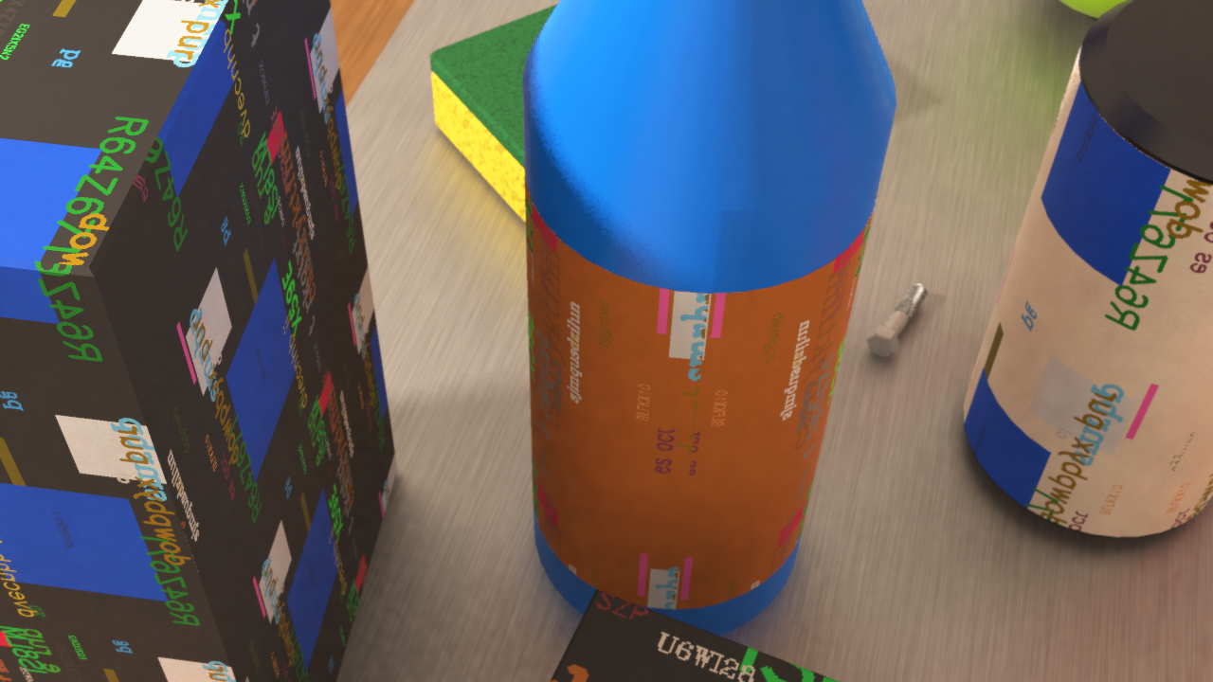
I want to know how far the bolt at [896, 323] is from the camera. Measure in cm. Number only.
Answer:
39.5
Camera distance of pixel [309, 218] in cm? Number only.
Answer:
26.2
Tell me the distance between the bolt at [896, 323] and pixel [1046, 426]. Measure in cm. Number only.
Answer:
6.8
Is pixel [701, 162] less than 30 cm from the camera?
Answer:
Yes
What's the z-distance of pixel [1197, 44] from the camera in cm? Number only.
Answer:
29.0
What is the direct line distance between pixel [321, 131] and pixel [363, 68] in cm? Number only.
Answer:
130.6
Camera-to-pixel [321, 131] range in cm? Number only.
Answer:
26.3
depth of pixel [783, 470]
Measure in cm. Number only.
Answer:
29.6
